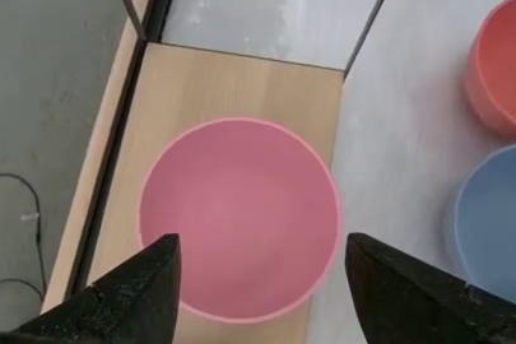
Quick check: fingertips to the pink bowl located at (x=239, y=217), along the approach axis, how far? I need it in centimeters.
23.8 centimeters.
